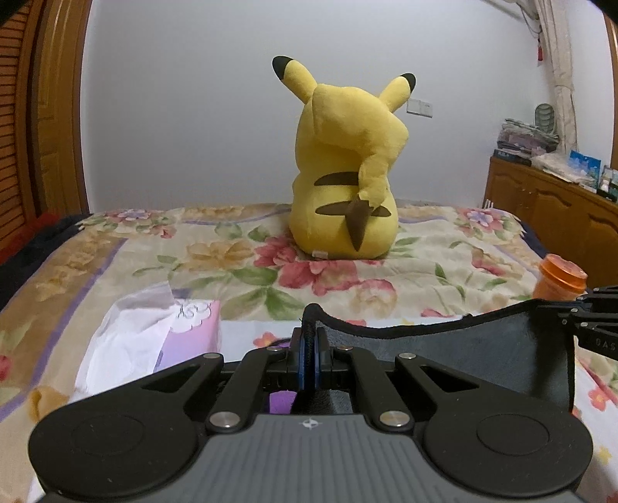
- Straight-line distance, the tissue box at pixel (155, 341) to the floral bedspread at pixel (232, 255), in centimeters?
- 37.1 centimeters
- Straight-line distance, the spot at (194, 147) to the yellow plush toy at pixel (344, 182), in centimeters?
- 118.5 centimeters
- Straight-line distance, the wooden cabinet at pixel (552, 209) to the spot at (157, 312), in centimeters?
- 170.4 centimeters
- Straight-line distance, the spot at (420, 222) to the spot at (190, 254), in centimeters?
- 63.6 centimeters
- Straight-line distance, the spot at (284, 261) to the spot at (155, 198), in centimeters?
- 129.1 centimeters
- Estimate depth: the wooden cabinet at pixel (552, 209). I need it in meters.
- 1.106 meters
